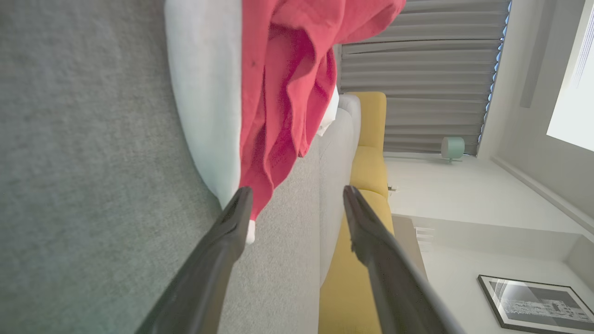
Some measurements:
Can you tell me whether the surface at (149,193) or the surface at (499,138) is closer to the camera?

surface at (149,193)

Can you measure the surface at (149,193) to the surface at (263,320) in centimetres? Number only.

17.0

So how much further back is the surface at (480,266) than the surface at (161,254), then in centimetres? Number only.

165.0

Range to the surface at (485,104) in centimetres? Number only.

309.5

From the camera, how far is the surface at (263,320) in centimetres? Number only.

20.8

